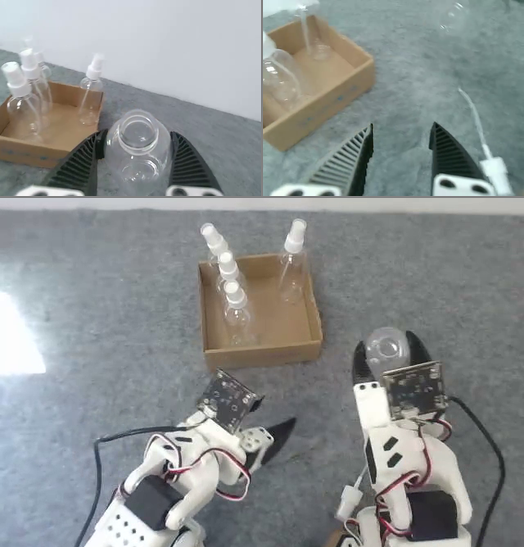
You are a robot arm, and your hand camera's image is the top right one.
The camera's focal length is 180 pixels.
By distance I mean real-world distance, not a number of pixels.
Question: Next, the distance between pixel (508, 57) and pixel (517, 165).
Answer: 21.4 cm

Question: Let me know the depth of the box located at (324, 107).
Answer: 25.5 cm

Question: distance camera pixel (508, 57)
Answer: 36.5 cm

